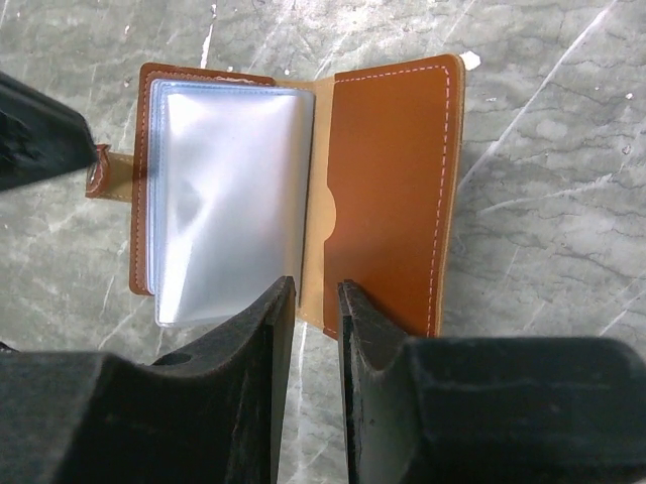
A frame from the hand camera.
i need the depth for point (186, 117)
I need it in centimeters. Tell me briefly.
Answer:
From where the picture was taken, point (186, 117) is about 15 cm away.
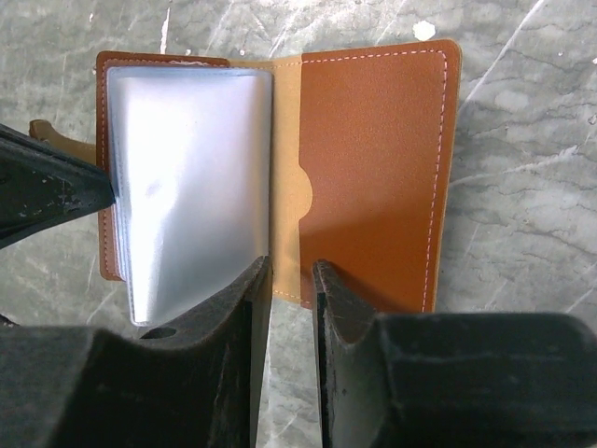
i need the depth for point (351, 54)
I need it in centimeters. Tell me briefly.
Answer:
From where the picture was taken, point (351, 54) is about 12 cm away.
